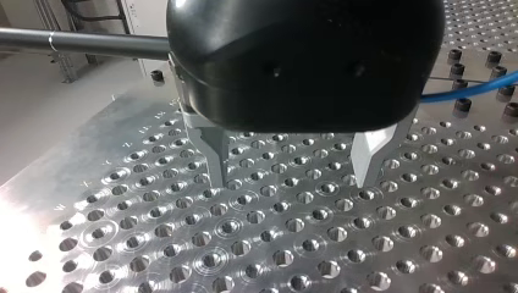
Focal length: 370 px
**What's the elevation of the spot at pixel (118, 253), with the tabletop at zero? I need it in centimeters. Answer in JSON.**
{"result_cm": 0.0}

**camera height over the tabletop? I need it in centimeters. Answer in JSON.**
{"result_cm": 13.3}

